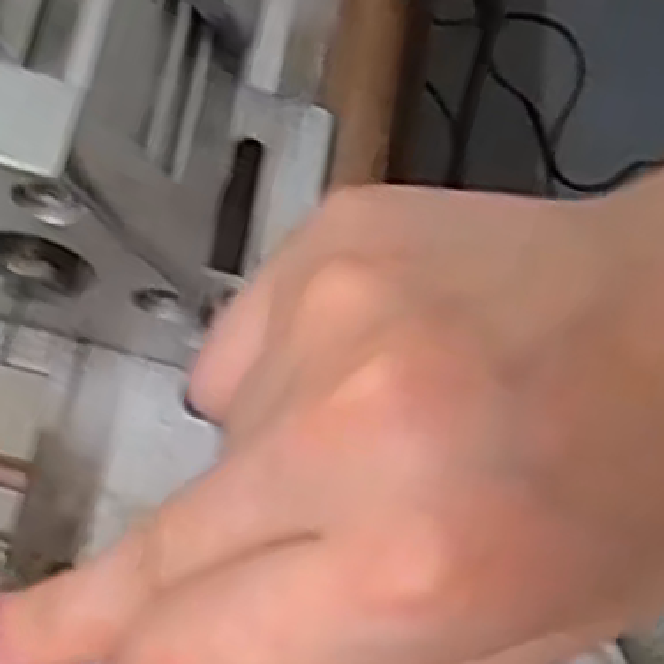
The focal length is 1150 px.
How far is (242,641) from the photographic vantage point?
0.499ft

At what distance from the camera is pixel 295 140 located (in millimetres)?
300

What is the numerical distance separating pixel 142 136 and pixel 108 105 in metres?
0.01

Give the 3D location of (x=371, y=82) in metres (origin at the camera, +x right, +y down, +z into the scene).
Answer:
(0.011, -0.070, 0.322)

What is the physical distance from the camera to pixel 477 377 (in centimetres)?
14.9

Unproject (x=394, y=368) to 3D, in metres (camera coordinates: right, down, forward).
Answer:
(0.008, 0.004, 0.146)

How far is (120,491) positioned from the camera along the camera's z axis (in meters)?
0.25

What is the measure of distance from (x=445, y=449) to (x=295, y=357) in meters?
0.03

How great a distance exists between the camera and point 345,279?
0.16m

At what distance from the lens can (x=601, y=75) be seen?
1450 millimetres

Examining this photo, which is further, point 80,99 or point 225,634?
point 80,99

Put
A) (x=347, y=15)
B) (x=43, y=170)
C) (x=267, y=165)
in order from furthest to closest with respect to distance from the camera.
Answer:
(x=347, y=15) > (x=267, y=165) > (x=43, y=170)

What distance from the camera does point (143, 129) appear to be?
22.6 centimetres

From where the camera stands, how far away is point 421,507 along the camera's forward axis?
140 mm

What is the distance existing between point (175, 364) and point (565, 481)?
0.13 metres

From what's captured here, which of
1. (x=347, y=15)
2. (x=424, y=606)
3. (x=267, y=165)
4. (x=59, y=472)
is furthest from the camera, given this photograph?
(x=347, y=15)

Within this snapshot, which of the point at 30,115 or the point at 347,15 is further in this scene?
the point at 347,15

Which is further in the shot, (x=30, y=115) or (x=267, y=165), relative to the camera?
(x=267, y=165)

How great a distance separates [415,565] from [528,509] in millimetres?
16

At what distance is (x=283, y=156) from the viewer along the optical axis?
0.30 m

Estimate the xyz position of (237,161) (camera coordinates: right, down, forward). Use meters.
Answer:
(-0.025, -0.044, 0.295)
